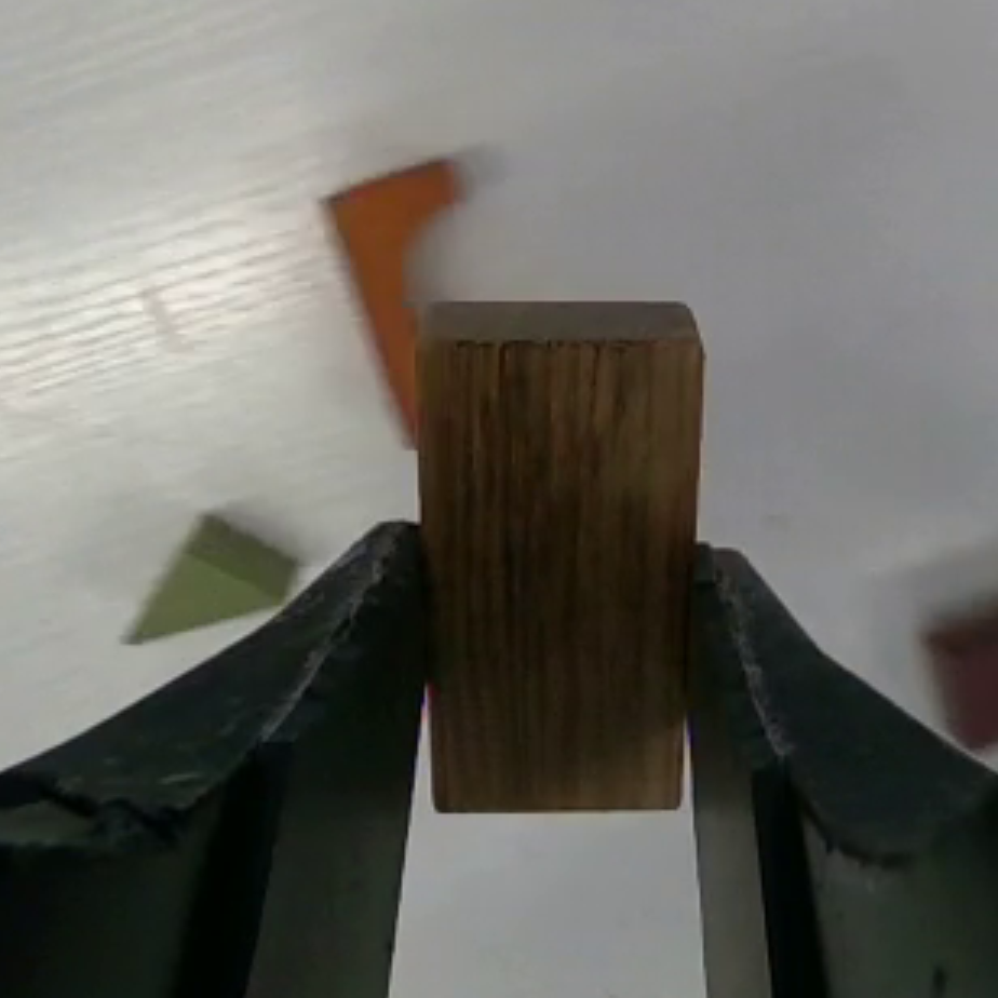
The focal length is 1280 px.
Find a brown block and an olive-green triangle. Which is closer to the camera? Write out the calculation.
Brown block: at (562, 409), depth ≈ 13.3 cm
Olive-green triangle: at (225, 575), depth ≈ 28.9 cm
Comparison: 13.3 < 28.9
Closer: brown block
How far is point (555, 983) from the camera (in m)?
0.353
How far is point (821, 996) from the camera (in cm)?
5.3
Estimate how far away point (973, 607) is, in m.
0.349
